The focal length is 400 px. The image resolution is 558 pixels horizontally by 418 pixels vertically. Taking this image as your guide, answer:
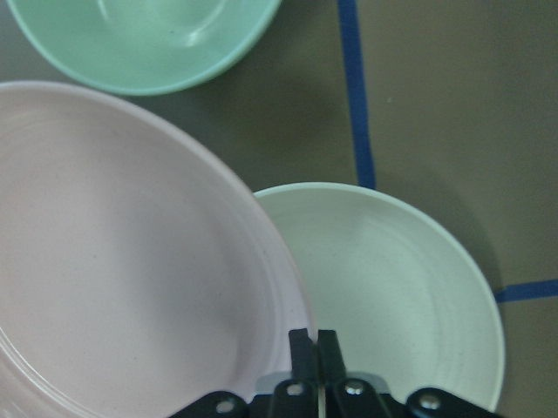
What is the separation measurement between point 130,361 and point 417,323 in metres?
0.157

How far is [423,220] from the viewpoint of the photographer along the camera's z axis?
204mm

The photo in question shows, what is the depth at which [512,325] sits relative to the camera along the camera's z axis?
0.774 feet

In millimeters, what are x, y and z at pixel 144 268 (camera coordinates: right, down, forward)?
(-63, 27, 187)

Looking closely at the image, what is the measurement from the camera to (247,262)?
0.562 feet

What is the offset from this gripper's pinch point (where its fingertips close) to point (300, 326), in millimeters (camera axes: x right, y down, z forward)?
(-5, -11, 3)

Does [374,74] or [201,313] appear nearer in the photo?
[201,313]

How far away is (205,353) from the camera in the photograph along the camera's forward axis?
192 millimetres

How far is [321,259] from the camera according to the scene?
235 mm

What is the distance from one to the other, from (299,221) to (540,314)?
0.150 meters

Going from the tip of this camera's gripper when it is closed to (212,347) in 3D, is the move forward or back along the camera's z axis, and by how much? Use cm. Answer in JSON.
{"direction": "forward", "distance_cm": 3.1}

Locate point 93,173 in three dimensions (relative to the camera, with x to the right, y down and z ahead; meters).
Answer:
(-0.081, -0.016, 0.175)

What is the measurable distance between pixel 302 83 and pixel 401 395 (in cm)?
19.3

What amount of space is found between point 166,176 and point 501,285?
19.5 centimetres

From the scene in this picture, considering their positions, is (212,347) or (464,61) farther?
(464,61)

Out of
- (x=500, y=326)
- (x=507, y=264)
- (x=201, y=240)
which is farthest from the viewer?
(x=507, y=264)

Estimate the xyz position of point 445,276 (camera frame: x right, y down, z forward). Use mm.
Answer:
(89, 36, 219)

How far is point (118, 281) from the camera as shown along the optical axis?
190 mm

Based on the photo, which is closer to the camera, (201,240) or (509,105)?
(201,240)

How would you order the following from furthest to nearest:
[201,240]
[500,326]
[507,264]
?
[507,264] > [500,326] > [201,240]

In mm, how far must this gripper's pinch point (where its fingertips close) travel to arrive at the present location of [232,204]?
68

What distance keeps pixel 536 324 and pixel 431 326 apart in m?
0.062

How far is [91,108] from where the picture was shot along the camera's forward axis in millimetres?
155

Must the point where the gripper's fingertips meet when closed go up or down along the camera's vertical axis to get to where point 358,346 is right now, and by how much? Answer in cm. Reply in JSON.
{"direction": "down", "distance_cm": 2.3}

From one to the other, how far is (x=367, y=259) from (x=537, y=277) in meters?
0.097

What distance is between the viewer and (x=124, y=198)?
0.178m

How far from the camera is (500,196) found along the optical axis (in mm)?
226
